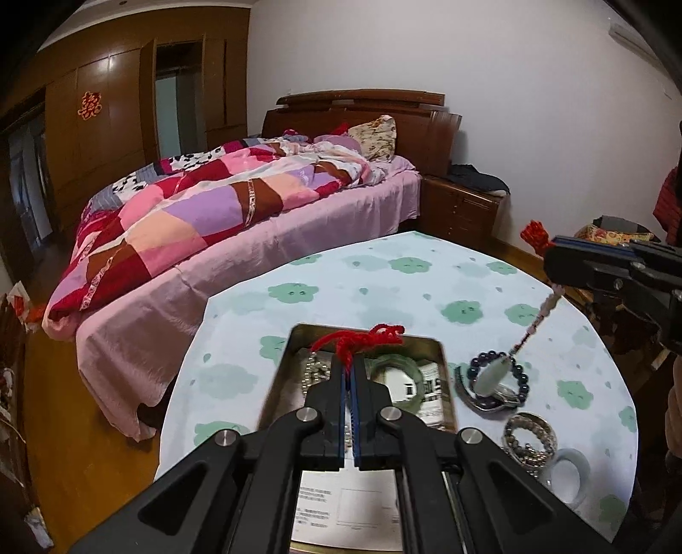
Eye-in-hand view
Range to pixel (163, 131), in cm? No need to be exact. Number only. 241
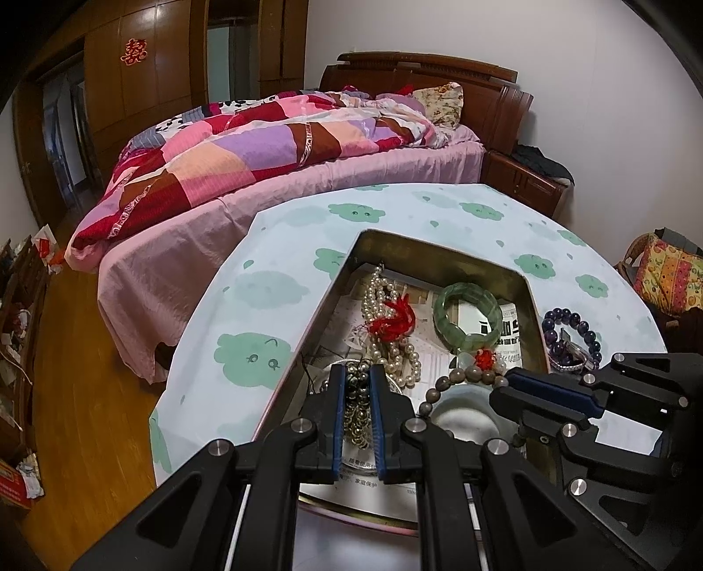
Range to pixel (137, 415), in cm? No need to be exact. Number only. 65
